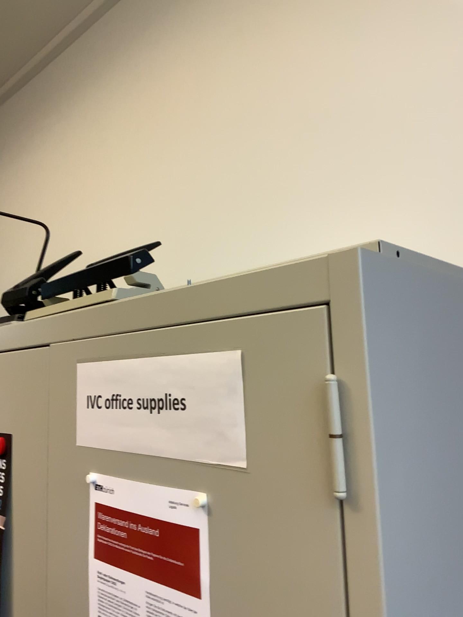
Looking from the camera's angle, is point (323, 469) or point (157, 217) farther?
point (157, 217)

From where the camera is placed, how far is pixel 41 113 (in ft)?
6.78

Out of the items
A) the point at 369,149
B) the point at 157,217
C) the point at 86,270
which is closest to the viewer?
the point at 86,270

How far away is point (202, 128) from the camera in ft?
4.46

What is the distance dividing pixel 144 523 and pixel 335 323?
1.02 feet

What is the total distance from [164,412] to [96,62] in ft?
5.24

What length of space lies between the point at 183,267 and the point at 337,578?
1033 mm

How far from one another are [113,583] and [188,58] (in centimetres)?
131

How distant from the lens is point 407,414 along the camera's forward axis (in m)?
0.42

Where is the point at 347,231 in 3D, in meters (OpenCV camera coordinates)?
(0.23, -0.14, 1.02)

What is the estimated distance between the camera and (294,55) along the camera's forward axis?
115cm

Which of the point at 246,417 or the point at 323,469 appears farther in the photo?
the point at 246,417

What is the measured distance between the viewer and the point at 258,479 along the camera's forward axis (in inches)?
17.6

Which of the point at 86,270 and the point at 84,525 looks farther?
the point at 86,270

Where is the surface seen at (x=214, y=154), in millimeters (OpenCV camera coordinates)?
(-41, -378, 1316)

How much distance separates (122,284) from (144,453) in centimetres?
34

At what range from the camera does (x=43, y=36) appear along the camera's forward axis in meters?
1.89

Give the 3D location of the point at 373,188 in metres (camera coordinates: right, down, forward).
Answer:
(0.27, -0.22, 0.99)

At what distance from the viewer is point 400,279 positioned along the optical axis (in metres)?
0.44

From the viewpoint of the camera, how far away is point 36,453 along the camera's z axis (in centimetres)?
75

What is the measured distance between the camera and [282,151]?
1.15 m

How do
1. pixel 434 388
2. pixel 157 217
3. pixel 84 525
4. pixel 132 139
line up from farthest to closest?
1. pixel 132 139
2. pixel 157 217
3. pixel 84 525
4. pixel 434 388

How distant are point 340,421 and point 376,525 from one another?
77mm
